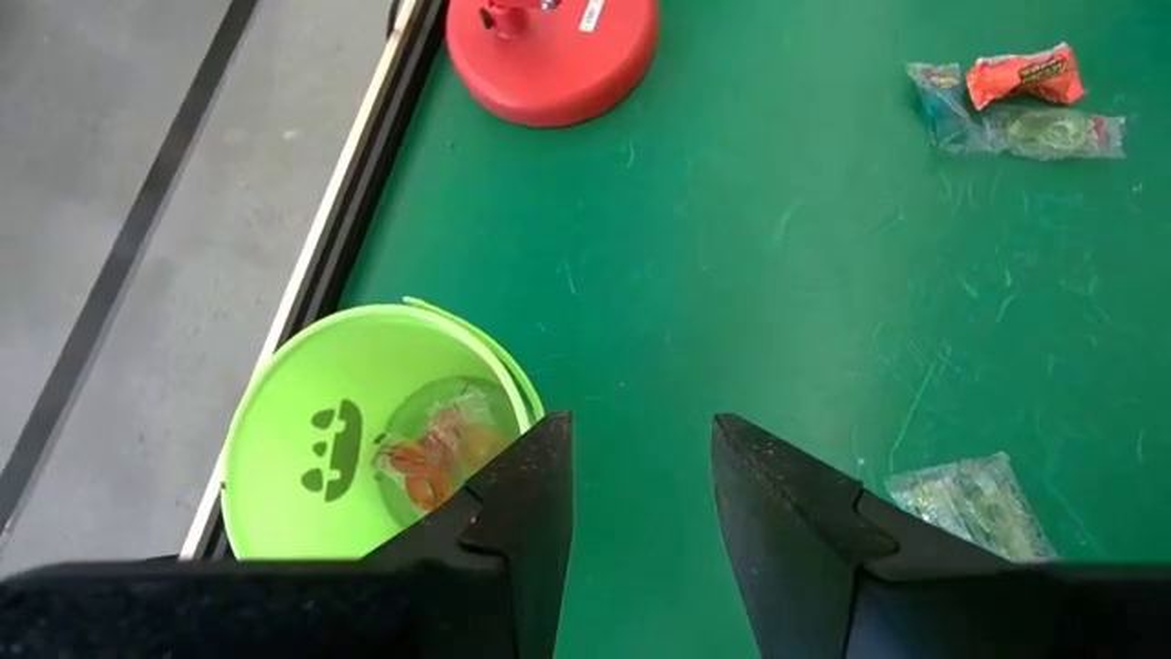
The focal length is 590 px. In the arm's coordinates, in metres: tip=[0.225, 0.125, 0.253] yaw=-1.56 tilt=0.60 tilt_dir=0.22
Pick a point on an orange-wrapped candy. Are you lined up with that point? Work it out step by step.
Orange-wrapped candy: at (434, 454)
Spot straight below the gripper: (671, 467)
Gap right in the picture ≈ -0.139 m
Gap up in the picture ≈ 0.008 m
Picture right, in the arm's axes = (cos(yaw), sin(yaw)) = (cos(-1.56), sin(-1.56)) = (0.011, -1.000)
Picture up, in the arm's axes = (-sin(yaw), cos(yaw)) = (1.000, 0.011)
Move = gap right × picture right + gap up × picture up = -0.139 × (0.011, -1.000) + 0.008 × (1.000, 0.011) = (0.006, 0.139) m
Target = tip + move = (0.225, 0.125) + (0.006, 0.139) = (0.231, 0.264) m
Length of the move = √(0.006² + 0.139²) = 0.139 m
Lined up (within 0.02 m)? 0.139 ≥ 0.02, so no
